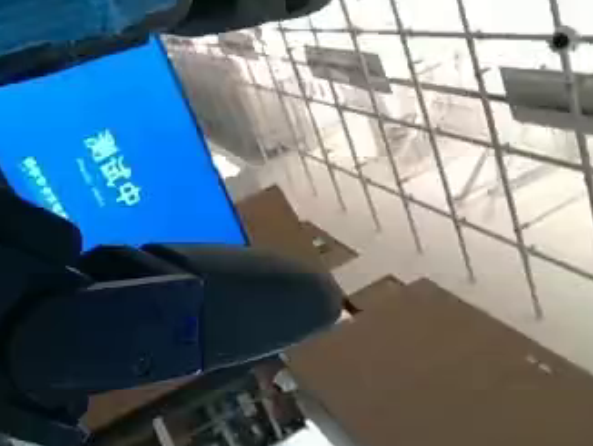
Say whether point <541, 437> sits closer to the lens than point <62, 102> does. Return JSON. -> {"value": false}
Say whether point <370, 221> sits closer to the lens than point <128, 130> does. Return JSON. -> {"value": false}
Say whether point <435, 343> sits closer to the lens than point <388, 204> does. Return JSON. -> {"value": true}
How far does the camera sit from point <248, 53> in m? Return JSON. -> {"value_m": 5.91}
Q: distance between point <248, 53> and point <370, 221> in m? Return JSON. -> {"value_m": 1.77}
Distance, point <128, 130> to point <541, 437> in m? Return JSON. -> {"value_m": 2.58}
